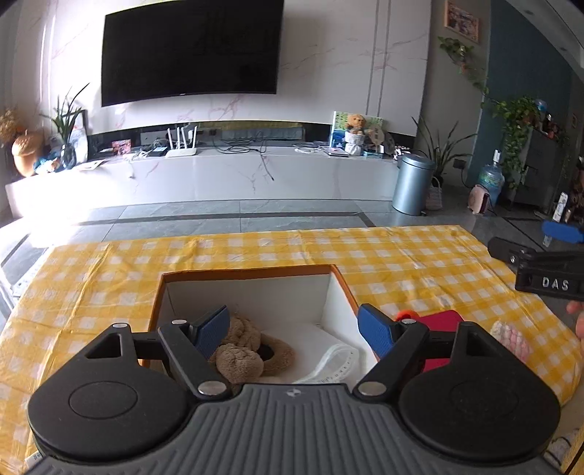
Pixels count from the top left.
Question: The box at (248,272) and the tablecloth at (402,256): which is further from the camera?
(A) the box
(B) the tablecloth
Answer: B

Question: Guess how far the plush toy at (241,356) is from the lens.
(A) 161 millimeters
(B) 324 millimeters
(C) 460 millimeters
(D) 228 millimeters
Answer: D

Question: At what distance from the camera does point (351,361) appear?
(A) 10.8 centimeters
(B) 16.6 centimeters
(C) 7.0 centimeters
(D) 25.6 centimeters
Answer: D

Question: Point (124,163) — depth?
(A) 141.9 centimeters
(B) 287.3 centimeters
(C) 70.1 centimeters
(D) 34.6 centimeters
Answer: A

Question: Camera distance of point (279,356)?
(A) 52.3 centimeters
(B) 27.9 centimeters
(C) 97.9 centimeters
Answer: B

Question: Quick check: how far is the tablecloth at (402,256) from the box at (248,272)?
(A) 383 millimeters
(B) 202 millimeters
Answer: A

